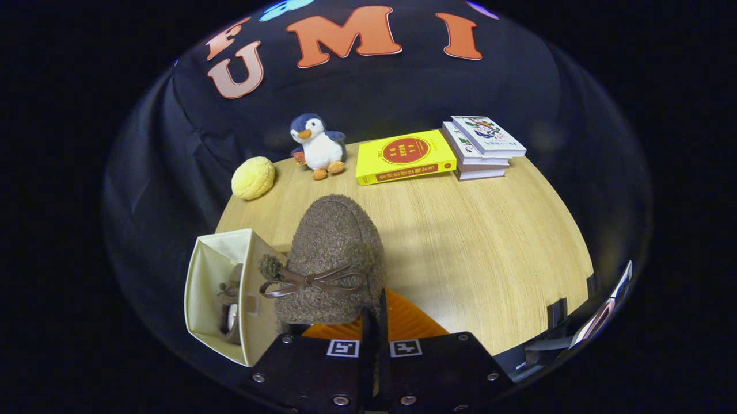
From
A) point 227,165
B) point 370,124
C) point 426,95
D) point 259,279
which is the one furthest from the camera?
point 227,165

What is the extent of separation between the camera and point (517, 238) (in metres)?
0.334

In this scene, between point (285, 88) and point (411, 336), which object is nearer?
point (411, 336)

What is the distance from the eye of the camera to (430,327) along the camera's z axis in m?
0.085

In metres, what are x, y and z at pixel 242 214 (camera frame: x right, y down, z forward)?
(-0.445, -0.002, 0.529)

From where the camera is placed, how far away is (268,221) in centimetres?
48.9

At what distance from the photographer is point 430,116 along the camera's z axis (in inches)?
23.28

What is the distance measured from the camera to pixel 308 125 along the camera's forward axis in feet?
1.453

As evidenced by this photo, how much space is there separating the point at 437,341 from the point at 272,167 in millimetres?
676

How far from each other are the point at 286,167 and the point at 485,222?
0.677 meters

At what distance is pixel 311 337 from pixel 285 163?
0.732 metres

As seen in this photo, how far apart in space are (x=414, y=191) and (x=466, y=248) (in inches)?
8.19

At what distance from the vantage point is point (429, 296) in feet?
0.997

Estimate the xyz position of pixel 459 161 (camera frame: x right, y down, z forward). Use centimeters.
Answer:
(22.8, -16.4, 45.1)

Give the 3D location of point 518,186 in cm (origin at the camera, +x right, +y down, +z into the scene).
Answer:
(41.2, -9.4, 42.0)

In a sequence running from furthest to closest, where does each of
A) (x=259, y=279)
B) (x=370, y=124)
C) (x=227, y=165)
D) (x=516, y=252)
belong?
(x=227, y=165) → (x=370, y=124) → (x=516, y=252) → (x=259, y=279)

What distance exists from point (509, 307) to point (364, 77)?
0.816 metres

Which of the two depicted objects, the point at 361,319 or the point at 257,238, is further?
the point at 257,238

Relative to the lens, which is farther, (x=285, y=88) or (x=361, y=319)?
(x=285, y=88)

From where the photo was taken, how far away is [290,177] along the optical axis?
1.946 feet

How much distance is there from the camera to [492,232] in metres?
0.359

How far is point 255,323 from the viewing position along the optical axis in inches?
7.06

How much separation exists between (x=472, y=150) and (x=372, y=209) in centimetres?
32.8
